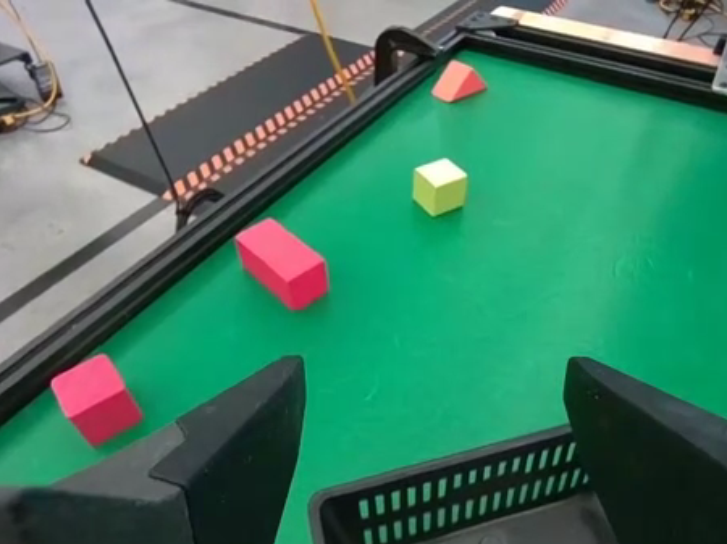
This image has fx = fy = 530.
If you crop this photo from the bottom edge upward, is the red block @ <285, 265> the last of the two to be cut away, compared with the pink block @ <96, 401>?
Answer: Yes.
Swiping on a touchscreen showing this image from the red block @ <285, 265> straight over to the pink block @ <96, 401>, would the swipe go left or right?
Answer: Left.
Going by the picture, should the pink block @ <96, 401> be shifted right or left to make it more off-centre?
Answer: Left.
